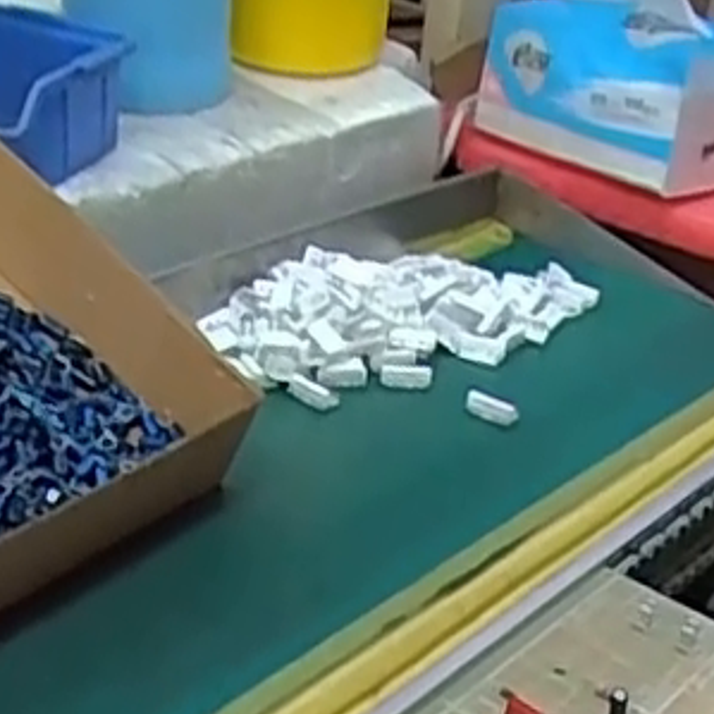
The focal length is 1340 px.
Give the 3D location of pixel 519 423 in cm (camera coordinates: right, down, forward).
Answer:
(6.4, 2.6, 52.3)

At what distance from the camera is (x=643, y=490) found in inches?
19.30

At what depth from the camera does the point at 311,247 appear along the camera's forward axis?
22.93 inches

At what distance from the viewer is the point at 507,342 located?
1.877ft

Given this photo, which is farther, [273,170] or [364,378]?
[273,170]

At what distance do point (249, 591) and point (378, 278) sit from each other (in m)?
0.18

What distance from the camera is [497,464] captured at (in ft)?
1.68

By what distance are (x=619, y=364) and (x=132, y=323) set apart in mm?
236

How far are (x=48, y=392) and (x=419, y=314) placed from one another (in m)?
0.18

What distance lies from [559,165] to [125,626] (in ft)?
1.31

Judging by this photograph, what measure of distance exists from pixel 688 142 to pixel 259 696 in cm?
40.7

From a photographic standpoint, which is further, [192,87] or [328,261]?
[192,87]

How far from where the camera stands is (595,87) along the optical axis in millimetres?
670

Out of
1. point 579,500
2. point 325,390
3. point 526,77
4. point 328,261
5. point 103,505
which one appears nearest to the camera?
point 103,505

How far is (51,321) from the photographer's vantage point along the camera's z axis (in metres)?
0.48

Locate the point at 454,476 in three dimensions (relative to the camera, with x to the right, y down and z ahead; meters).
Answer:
(0.037, 0.045, 0.502)

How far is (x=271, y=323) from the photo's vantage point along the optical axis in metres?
0.54

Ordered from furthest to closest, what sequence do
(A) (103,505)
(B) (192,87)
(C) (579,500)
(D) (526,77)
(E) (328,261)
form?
(D) (526,77) > (B) (192,87) > (E) (328,261) > (C) (579,500) > (A) (103,505)

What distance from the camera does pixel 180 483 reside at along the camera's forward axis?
15.99 inches

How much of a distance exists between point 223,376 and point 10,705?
13.1 cm

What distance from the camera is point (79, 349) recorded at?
0.47 m

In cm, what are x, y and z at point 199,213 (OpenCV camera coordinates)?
(-6.9, -6.2, 59.0)

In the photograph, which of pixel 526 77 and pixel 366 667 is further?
pixel 526 77
